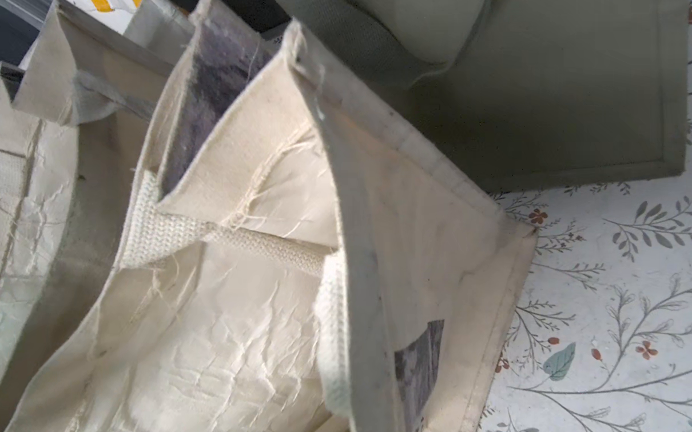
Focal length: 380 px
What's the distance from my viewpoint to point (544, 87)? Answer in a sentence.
The distance between the camera and point (544, 87) comes out to 273 millimetres.

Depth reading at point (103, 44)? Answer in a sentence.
Along the camera's viewing axis, point (103, 44) is 274 millimetres out.

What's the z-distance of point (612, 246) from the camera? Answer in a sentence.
Point (612, 246) sits 298 millimetres from the camera.

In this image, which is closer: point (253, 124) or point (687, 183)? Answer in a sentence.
Point (253, 124) and point (687, 183) differ in depth, and the closer of them is point (253, 124).

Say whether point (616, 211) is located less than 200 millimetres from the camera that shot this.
no

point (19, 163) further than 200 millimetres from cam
yes

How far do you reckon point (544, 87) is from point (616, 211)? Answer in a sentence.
Point (544, 87) and point (616, 211) sit about 121 millimetres from each other.

